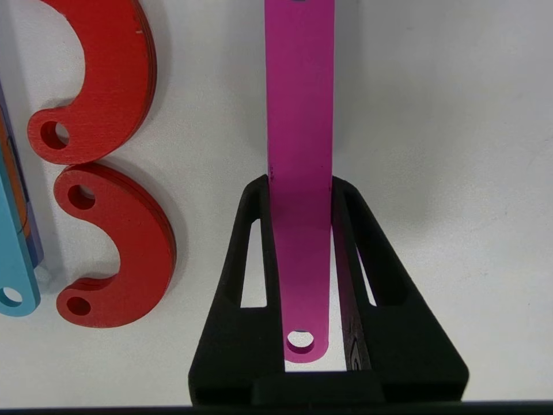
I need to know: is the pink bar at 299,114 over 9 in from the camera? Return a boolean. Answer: False
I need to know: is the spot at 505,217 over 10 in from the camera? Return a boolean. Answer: False
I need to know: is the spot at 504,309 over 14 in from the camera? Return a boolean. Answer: False
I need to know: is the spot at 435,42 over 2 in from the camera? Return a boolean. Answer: True
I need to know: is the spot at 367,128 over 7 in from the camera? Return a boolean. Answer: False
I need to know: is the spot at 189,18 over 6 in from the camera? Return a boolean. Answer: False
